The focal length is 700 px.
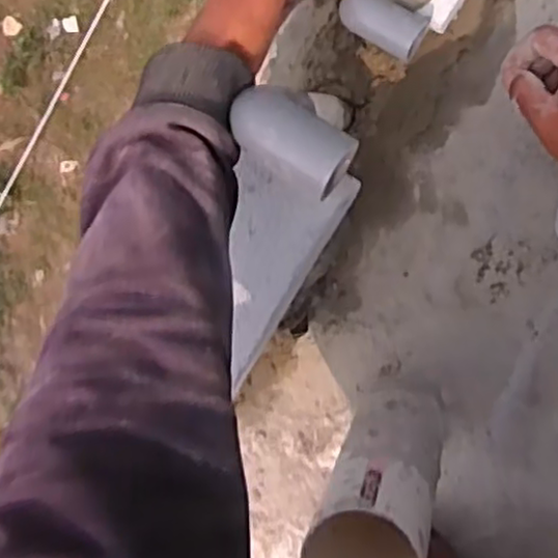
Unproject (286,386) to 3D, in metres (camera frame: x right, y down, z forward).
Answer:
(0.012, 0.091, 0.667)

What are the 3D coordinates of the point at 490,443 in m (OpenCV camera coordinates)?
(0.187, 0.141, 0.630)

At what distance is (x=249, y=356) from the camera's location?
0.52m

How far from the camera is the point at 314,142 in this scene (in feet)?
1.23

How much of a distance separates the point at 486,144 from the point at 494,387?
0.21 meters

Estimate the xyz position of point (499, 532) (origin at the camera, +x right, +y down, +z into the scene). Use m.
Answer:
(0.196, 0.217, 0.643)

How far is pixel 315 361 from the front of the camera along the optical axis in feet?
2.14

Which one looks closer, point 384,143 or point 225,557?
point 225,557

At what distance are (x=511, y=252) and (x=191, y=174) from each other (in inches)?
12.46

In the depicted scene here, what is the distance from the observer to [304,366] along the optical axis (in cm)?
65.7

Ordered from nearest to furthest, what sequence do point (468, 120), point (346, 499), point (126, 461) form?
point (126, 461) → point (346, 499) → point (468, 120)

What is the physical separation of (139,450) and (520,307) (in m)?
0.37

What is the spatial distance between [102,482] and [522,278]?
383 millimetres

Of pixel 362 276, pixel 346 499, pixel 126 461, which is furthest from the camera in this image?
pixel 362 276

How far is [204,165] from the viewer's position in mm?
376

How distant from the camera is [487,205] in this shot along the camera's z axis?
57.4 centimetres

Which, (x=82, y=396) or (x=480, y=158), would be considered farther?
(x=480, y=158)

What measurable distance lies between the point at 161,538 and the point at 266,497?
380mm

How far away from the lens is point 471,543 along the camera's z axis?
0.65 m

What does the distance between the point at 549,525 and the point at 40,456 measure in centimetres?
46.9

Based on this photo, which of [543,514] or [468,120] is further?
[543,514]

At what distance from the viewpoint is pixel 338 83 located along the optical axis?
519 millimetres

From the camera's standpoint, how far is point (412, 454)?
0.53m
